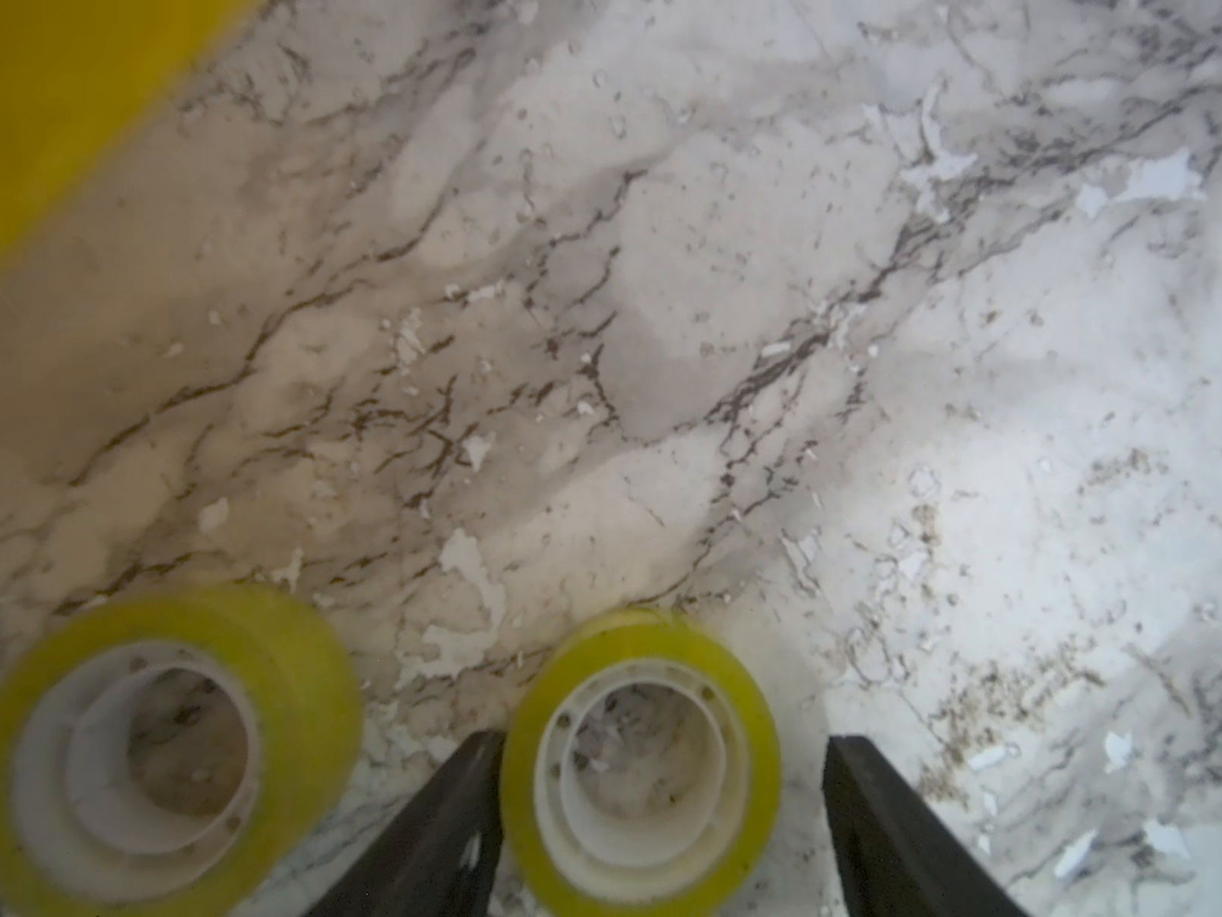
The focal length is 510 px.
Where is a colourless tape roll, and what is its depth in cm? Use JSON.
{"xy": [665, 861], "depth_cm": 9.1}
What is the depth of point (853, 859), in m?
0.082
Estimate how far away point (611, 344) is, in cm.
10.3
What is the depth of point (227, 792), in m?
0.091
